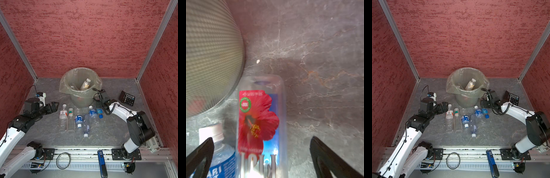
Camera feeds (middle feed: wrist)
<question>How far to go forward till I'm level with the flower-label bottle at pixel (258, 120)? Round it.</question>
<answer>2 cm</answer>
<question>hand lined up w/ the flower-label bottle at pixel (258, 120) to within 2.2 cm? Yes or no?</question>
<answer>yes</answer>
